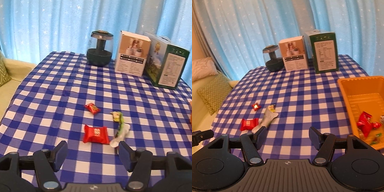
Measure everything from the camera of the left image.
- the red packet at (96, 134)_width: 1.5 inches
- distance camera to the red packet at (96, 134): 13.1 inches
